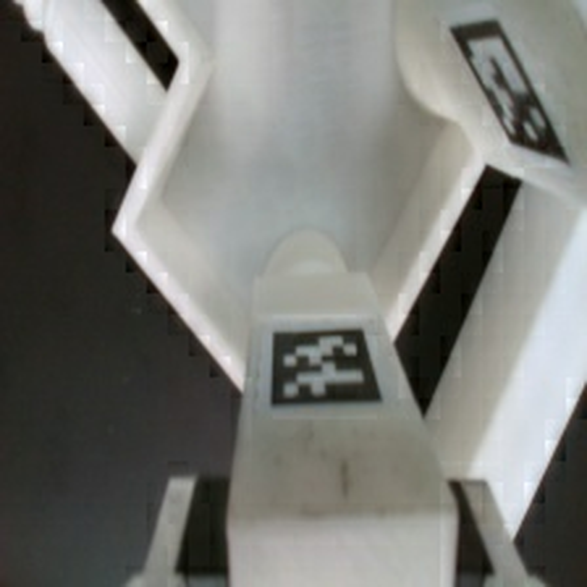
Query: how far away is the spot at 77,279 from the camera in this shot
Use metres. No need to be exact. Number only.
Result: 0.14
Query: Give me the depth of the spot at 352,200. Use metres. No need to be exact. Number only.
Result: 0.14
Query: how much deeper in the frame is the spot at 74,462 than the spot at 129,242
Use metres. No need to be exact. Number only.
Result: 0.04
Query: What distance separates the spot at 428,389 from the camera, in metres? No need to be exact. Number only.
Result: 0.16
Query: If I'm looking through this camera, how far away is the spot at 169,242, in metres? No need to be exact. Number only.
Result: 0.13
